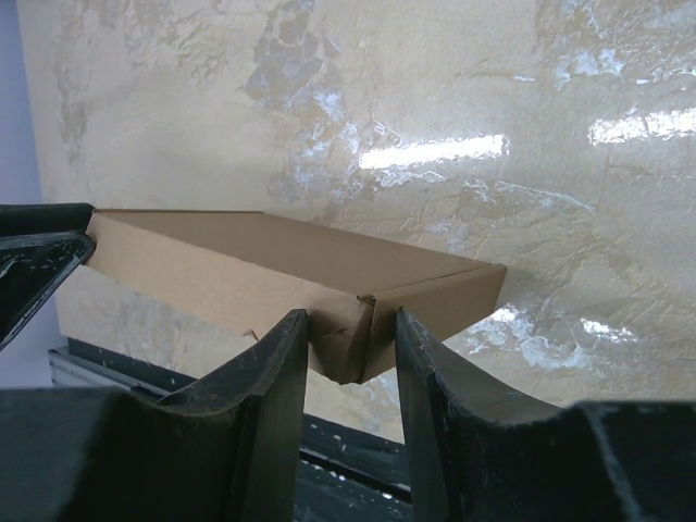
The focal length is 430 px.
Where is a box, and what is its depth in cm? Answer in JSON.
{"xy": [233, 269], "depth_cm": 17.3}
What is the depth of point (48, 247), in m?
0.228
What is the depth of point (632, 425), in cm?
3.2
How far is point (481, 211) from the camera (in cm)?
24.3
